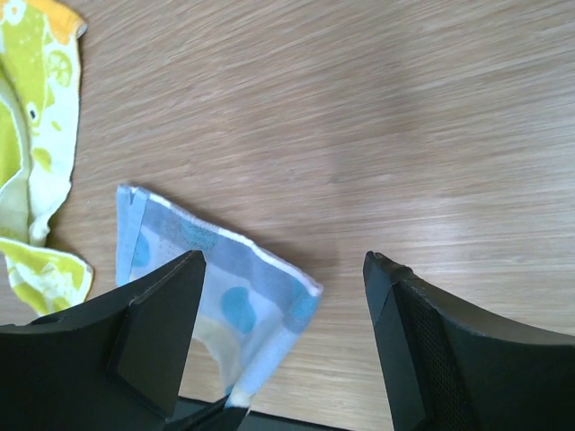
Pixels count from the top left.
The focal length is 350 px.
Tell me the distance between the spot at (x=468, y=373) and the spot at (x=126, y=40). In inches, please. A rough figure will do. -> Straight line: 15in.
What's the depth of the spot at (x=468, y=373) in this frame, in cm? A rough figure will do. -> Roughly 6cm.
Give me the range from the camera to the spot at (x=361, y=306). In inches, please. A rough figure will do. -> 12in.
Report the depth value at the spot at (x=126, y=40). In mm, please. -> That's 323mm.
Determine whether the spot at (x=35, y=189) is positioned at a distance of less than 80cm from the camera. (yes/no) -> yes
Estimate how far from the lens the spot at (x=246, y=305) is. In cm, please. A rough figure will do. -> Estimated at 33cm.
